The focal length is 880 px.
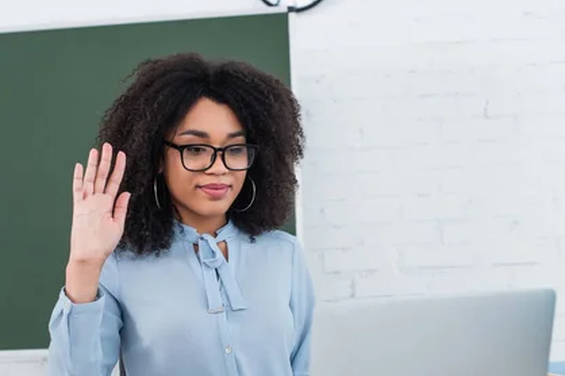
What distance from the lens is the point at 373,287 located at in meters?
2.77

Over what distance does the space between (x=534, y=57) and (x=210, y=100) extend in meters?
1.37

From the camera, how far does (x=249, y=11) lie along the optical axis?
2.65 metres

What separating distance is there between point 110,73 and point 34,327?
0.80 meters

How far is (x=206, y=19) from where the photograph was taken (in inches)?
105

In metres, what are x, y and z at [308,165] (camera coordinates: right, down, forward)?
(0.08, -0.07, 2.78)

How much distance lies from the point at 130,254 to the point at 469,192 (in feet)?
4.50

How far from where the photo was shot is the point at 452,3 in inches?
109

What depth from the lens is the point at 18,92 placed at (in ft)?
8.88

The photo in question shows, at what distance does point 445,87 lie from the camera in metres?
2.77

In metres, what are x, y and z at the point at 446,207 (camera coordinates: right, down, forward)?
(0.52, 0.06, 2.76)

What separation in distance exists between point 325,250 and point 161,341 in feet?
3.89

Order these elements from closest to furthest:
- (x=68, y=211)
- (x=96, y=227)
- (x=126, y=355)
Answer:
(x=96, y=227) → (x=126, y=355) → (x=68, y=211)

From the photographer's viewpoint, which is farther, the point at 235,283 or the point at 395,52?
the point at 395,52

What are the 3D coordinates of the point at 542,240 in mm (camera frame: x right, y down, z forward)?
(820, 164, 2740)

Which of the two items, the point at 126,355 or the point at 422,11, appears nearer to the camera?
the point at 126,355

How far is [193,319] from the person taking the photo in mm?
1661

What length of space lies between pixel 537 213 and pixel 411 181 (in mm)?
408

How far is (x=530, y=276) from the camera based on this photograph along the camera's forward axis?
2.74 meters

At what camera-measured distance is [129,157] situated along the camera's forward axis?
1.78 metres

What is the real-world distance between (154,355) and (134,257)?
0.19 metres

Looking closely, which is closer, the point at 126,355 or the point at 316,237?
the point at 126,355

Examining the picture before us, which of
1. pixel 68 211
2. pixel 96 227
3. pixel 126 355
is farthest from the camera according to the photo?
pixel 68 211
